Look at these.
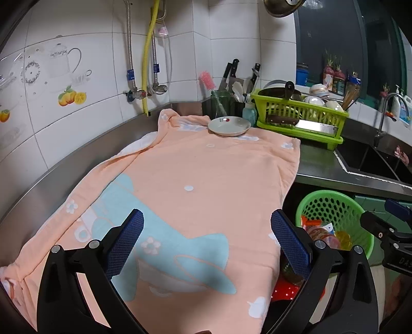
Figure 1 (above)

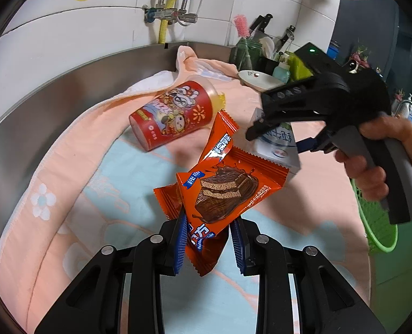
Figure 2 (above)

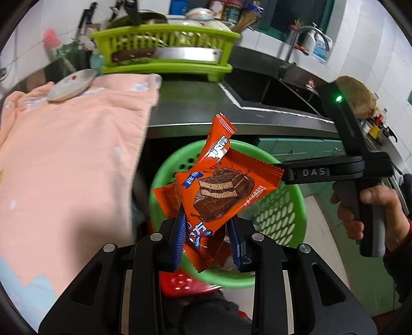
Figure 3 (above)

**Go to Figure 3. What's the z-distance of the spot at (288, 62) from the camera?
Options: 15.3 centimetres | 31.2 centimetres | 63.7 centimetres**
63.7 centimetres

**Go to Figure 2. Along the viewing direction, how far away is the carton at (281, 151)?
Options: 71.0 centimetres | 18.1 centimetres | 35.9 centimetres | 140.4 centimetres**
18.1 centimetres

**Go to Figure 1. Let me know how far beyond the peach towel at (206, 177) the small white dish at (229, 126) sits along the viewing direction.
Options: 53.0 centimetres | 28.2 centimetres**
28.2 centimetres

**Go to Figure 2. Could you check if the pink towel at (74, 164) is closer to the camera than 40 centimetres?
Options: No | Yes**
Yes

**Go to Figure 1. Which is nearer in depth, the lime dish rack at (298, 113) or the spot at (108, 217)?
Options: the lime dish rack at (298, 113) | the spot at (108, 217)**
the spot at (108, 217)

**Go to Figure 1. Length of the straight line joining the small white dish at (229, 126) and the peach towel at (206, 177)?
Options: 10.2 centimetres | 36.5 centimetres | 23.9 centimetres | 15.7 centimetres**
36.5 centimetres

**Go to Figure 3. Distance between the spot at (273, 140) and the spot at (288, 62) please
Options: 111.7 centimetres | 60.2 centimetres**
60.2 centimetres

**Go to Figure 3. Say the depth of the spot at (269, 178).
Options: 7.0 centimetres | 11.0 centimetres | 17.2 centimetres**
11.0 centimetres

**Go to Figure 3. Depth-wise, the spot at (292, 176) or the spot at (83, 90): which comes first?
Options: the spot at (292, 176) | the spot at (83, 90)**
the spot at (292, 176)

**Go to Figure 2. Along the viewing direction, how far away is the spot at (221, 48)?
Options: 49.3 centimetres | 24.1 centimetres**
49.3 centimetres

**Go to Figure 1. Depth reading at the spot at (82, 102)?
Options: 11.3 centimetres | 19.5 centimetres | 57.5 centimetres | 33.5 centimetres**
33.5 centimetres

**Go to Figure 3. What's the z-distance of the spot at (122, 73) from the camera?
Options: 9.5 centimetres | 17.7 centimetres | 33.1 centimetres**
33.1 centimetres

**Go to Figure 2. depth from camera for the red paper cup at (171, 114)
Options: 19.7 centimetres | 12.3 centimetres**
19.7 centimetres

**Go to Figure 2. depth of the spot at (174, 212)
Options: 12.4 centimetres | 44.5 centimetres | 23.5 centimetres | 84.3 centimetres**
12.4 centimetres

